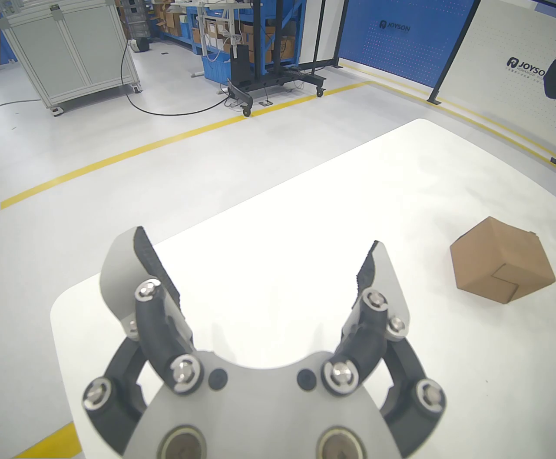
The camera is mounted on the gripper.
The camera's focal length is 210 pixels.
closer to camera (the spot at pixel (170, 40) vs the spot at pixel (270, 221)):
spot at pixel (270, 221)
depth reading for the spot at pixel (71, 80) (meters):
1.844
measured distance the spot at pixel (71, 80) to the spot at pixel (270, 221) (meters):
2.844
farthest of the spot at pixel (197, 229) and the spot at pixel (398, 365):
spot at pixel (197, 229)
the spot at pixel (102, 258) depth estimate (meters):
0.966
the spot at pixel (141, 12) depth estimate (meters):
3.259
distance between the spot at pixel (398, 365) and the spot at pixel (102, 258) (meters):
1.221
